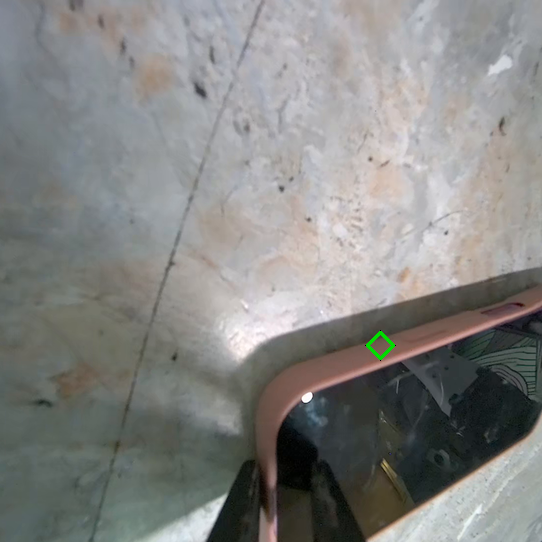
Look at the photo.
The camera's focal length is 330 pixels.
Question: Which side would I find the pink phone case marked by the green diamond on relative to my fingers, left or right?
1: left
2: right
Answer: 2

